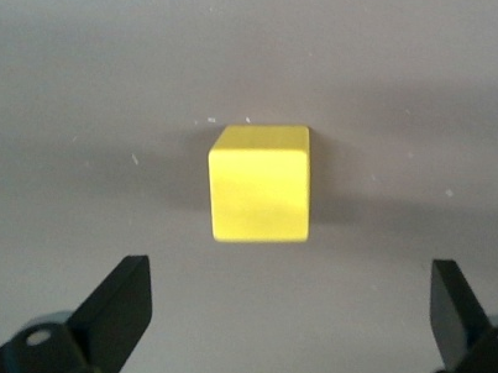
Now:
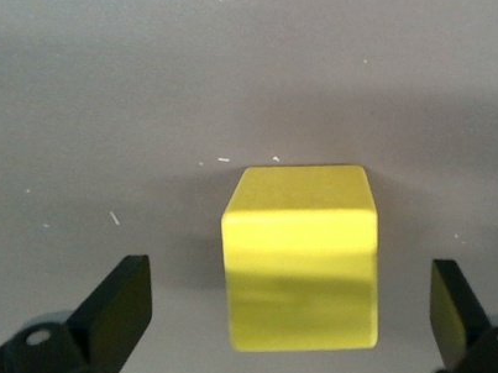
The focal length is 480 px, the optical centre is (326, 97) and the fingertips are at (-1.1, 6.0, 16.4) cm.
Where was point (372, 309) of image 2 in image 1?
[305, 214]
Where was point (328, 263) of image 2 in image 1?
[277, 184]
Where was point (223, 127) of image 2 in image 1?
[210, 97]
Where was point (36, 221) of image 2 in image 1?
[79, 160]
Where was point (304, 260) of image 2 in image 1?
[261, 181]
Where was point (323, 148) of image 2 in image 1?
[281, 114]
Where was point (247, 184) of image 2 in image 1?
[226, 136]
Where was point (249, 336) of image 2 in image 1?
[225, 229]
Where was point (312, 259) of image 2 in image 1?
[267, 182]
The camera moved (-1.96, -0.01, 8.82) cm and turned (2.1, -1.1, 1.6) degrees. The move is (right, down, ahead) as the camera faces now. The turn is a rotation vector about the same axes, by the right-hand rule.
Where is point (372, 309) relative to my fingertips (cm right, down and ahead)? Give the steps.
Same point in image 1: (305, 214)
Lens distortion: small
Corrected for the turn = (305, 214) rotated by (-2.1, 1.1, -1.6) degrees = (318, 233)
Shift in y = 233 - 309 = -76 px
Pixels from centre = 233 - 97 = 136 px
Depth = (focal length · move down - pixels from centre · move ahead) / shift = (480 · (-0.01) - 136 · 8.82) / (-76) = (-4.8 - 1199.52) / (-76) = -1204.32 / (-76) = 15.8 cm
Right of the camera = (x - centre x) · depth / focal length = (372 - 326) · 15.8 / 480 = 1.5 cm
Down from the camera = (y - centre y) · depth / focal length = (309 - 97) · 15.8 / 480 = 7.0 cm
From the fingertips = (right, down, depth) - fingertips = (1.5, 7.0, 15.8) - (-1.1, 6.0, 16.4) = (2.6, 1.0, -0.6) cm
Would closing now pinch that exact spot? maybe
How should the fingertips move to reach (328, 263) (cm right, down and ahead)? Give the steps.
Same point in image 1: (277, 184)
Lens distortion: small
Corrected for the turn = (277, 184) rotated by (-2.1, 1.1, -1.6) degrees = (289, 203)
Shift in y = 203 - 263 = -60 px
Pixels from centre = 203 - 97 = 106 px
Depth = (focal length · move down - pixels from centre · move ahead) / shift = (480 · (-0.01) - 106 · 8.82) / (-60) = (-4.8 - 934.92) / (-60) = -939.72 / (-60) = 15.7 cm
Right of the camera = (x - centre x) · depth / focal length = (328 - 326) · 15.7 / 480 = 0.1 cm
Down from the camera = (y - centre y) · depth / focal length = (263 - 97) · 15.7 / 480 = 5.4 cm
From the fingertips = (right, down, depth) - fingertips = (0.1, 5.4, 15.7) - (-1.1, 6.0, 16.4) = (1.2, -0.6, -0.7) cm
Would closing now pinch that exact spot? yes
